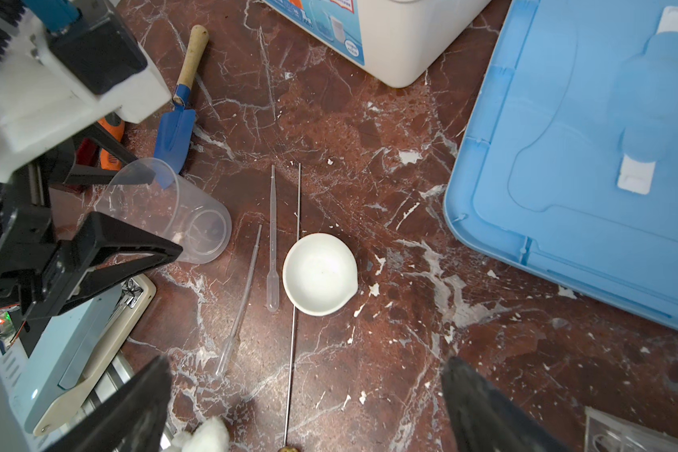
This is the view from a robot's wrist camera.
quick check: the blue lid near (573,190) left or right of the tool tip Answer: right
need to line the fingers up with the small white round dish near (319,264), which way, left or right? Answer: right
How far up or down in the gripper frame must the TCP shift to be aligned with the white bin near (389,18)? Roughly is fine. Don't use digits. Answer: up: twelve centimetres
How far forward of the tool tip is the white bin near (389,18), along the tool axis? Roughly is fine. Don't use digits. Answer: eighteen centimetres
